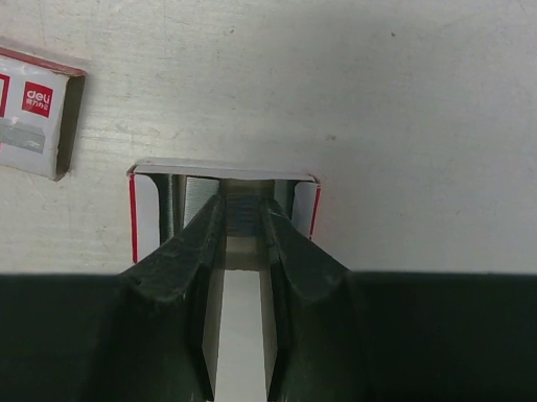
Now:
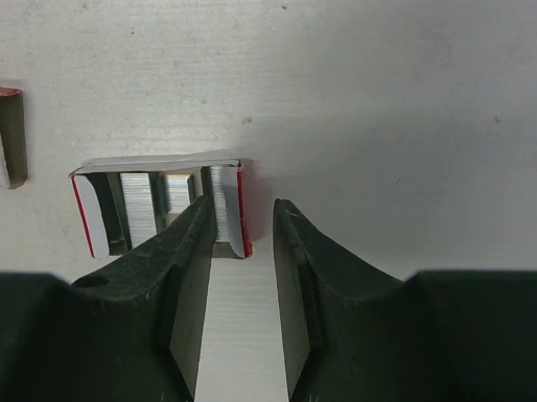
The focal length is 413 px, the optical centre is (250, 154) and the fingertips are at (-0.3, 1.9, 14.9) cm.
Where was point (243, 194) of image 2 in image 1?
[316, 210]
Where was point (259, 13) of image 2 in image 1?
[368, 34]
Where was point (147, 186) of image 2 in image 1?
[215, 193]
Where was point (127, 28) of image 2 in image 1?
[227, 26]
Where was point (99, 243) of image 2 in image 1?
[147, 249]
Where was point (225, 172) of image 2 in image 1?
[302, 188]
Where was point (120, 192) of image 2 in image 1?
[183, 197]
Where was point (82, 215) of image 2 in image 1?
[132, 217]
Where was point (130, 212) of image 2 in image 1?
[188, 219]
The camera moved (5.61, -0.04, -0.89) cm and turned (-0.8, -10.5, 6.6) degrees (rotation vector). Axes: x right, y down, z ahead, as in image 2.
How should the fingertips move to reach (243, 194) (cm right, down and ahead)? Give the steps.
Same point in image 1: (316, 210)
Lens distortion: small
Corrected for the turn = (316, 210) rotated by (0.8, 10.5, -6.6) degrees = (403, 194)
Shift in x = 403 - 243 = 160 px
Pixels from centre = 403 - 250 = 153 px
Depth = (focal length * move right - pixels from centre * move ahead) / shift = (413 * 5.61 - 153 * (-0.89)) / 160 = (2316.93 - (-136.17)) / 160 = 2453.1 / 160 = 15.3 cm
Right of the camera = (x - centre x) * depth / focal length = (243 - 250) * 15.3 / 413 = -0.3 cm
Down from the camera = (y - centre y) * depth / focal length = (194 - 154) * 15.3 / 413 = 1.5 cm
From the fingertips = (right, down, depth) - fingertips = (-0.3, 1.5, 15.3) - (-0.3, 1.9, 14.9) = (0.0, -0.4, 0.4) cm
Would closing now pinch that exact spot? maybe
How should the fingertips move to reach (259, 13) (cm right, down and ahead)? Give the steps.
Same point in image 1: (368, 34)
Lens distortion: small
Corrected for the turn = (368, 34) rotated by (0.8, 10.5, -6.6) degrees = (439, 1)
Shift in x = 439 - 259 = 180 px
Pixels from centre = 439 - 250 = 189 px
Depth = (focal length * move right - pixels from centre * move ahead) / shift = (413 * 5.61 - 189 * (-0.89)) / 180 = (2316.93 - (-168.21)) / 180 = 2485.14 / 180 = 13.8 cm
Right of the camera = (x - centre x) * depth / focal length = (259 - 250) * 13.8 / 413 = 0.3 cm
Down from the camera = (y - centre y) * depth / focal length = (13 - 154) * 13.8 / 413 = -4.7 cm
From the fingertips = (right, down, depth) - fingertips = (0.3, -4.7, 13.8) - (-0.3, 1.9, 14.9) = (0.6, -6.6, -1.1) cm
Would closing now pinch that exact spot? no
